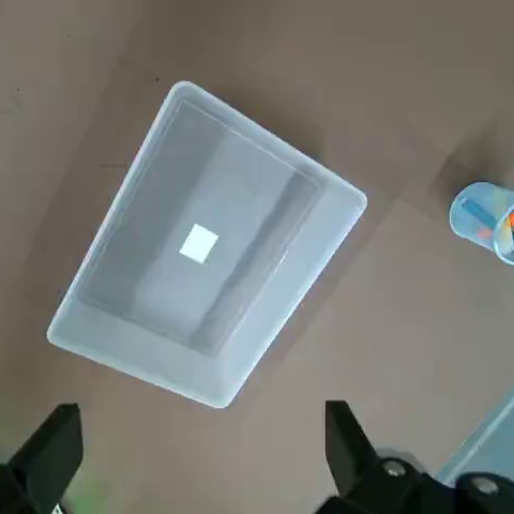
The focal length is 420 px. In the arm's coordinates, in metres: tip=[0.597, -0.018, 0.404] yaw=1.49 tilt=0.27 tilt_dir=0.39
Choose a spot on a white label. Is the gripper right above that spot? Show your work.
White label: pixel (200, 240)
Where the gripper would land: (184, 194)
Offset right in the picture ≈ 0.019 m
Offset up in the picture ≈ -0.063 m
Picture right, in the arm's axes = (cos(yaw), sin(yaw)) = (cos(1.49), sin(1.49)) = (0.081, 0.997)
Picture up, in the arm's axes = (-sin(yaw), cos(yaw)) = (-0.997, 0.081)
Move = offset right × picture right + offset up × picture up = 0.019 × (0.081, 0.997) + (-0.063) × (-0.997, 0.081) = (0.064, 0.014) m
Goal = tip + move = (0.597, -0.018) + (0.064, 0.014) = (0.661, -0.004) m
Distance to move = √(0.064² + 0.014²) = 0.066 m
Lined up (within 0.02 m)? 0.066 ≥ 0.02, so no
